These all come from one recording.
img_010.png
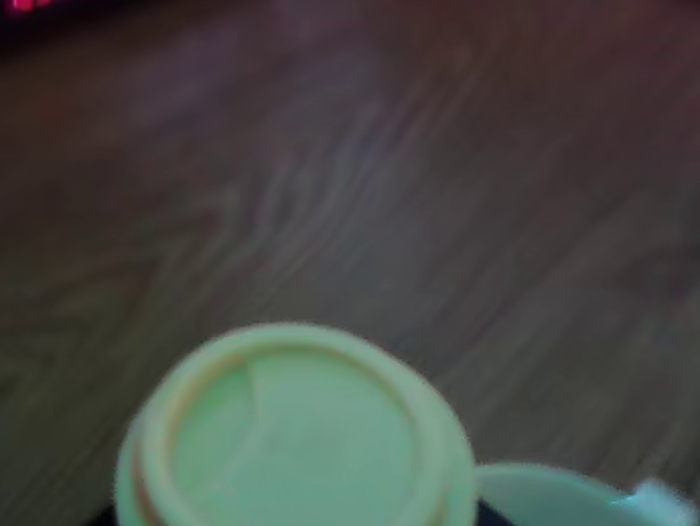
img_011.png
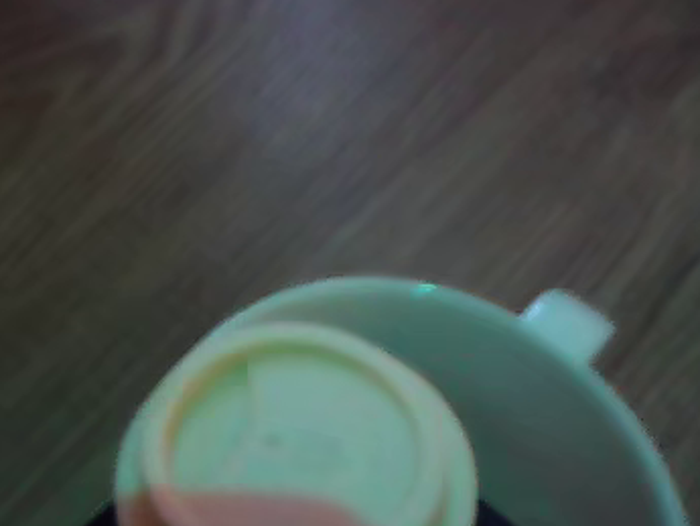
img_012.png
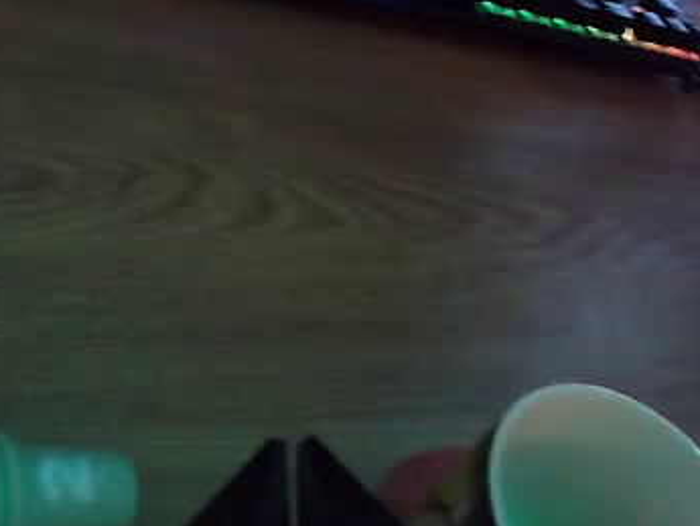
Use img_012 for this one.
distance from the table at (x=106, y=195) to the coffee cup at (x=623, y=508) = 206 mm
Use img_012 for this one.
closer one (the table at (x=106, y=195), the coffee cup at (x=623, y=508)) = the coffee cup
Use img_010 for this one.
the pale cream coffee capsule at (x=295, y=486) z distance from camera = 86 mm
